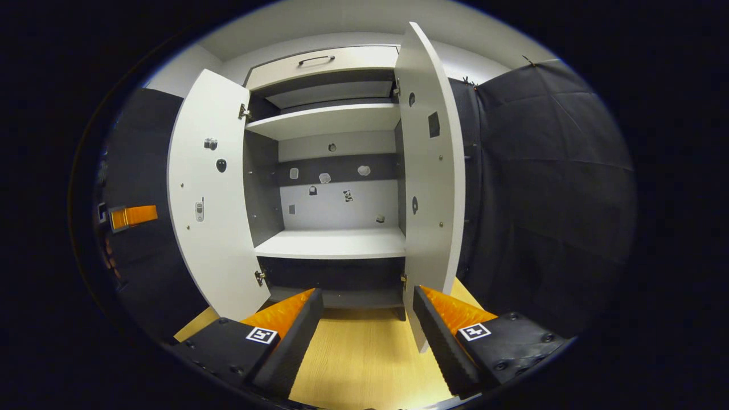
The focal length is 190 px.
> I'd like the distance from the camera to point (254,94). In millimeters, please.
420 millimeters
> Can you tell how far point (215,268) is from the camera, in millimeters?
292 millimeters
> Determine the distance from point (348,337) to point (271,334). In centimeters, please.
53.7 centimeters
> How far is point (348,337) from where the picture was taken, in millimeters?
439 millimeters
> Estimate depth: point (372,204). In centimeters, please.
69.0 centimeters
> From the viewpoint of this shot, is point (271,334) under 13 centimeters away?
yes
